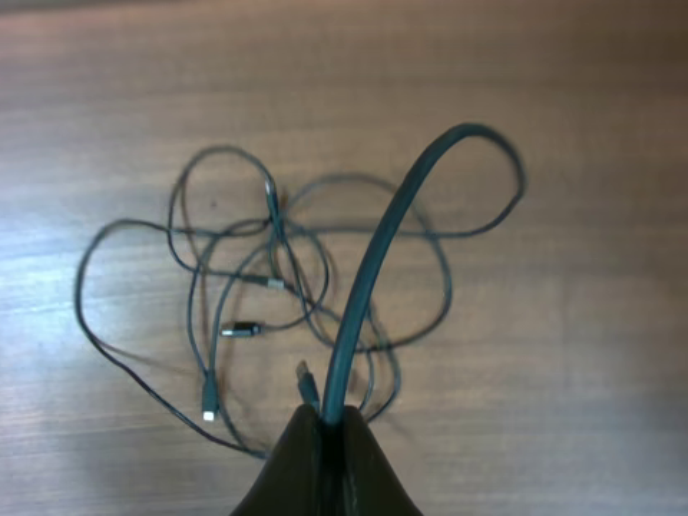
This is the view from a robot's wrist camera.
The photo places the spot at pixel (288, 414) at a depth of 380 mm.
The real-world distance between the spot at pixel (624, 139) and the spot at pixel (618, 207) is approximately 62 mm.
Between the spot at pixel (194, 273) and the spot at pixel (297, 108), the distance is 172 mm.
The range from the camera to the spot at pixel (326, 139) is 411 mm.
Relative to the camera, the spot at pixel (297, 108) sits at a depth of 415 mm.
